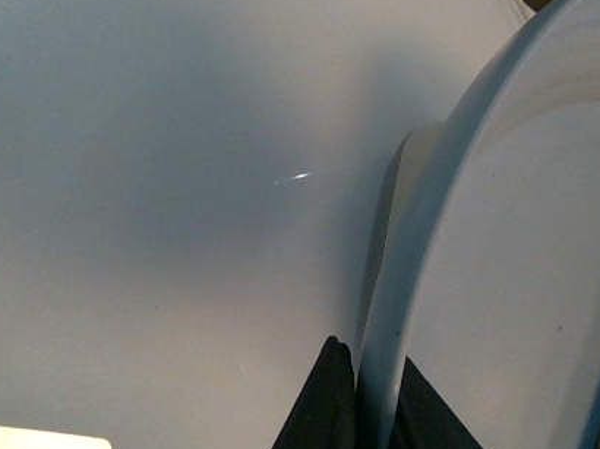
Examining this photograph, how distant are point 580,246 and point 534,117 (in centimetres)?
3.4

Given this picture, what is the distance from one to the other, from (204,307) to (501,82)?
1.079ft

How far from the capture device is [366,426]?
0.082m

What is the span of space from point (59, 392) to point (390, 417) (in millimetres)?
308

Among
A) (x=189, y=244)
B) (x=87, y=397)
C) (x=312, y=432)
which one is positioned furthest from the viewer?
(x=189, y=244)

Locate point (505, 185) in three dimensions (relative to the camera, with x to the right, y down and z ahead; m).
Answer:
(0.044, -0.008, 0.126)

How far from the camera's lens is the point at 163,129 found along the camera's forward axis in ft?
1.297

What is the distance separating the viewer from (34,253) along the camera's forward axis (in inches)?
13.35

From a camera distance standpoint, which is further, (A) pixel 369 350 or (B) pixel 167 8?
(B) pixel 167 8

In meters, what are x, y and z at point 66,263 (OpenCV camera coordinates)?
(-0.139, 0.024, 0.348)

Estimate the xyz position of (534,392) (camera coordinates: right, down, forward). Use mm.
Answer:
(54, 39, 132)

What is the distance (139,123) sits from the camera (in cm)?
38.7

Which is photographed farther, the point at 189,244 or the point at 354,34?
the point at 354,34

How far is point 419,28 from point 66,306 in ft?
1.320

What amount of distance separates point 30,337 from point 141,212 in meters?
0.100

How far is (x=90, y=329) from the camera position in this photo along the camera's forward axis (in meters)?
0.351

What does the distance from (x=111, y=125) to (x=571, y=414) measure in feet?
1.052

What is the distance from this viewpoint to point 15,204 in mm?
337

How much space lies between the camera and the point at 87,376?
1.135 feet

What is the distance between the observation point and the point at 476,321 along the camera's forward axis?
0.399 feet

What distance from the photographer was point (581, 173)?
14.1 cm

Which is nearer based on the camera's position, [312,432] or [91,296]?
[312,432]

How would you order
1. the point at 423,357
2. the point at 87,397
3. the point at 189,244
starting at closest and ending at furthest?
the point at 423,357, the point at 87,397, the point at 189,244
